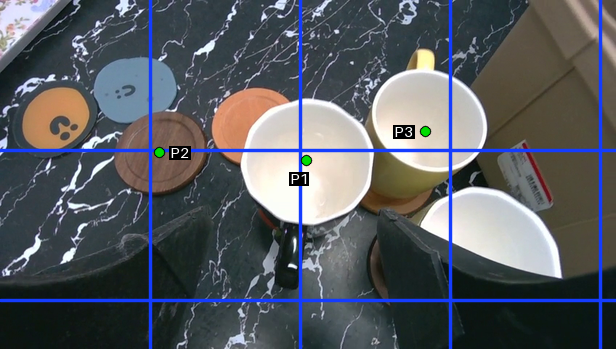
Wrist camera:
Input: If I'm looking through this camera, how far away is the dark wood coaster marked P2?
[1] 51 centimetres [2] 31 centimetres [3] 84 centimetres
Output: 2
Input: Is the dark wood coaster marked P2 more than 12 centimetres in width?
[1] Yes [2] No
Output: 2
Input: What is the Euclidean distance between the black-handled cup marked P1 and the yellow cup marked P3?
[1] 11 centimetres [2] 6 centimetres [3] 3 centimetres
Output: 1
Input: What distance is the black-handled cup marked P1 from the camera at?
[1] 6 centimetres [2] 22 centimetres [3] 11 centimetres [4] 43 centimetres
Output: 2
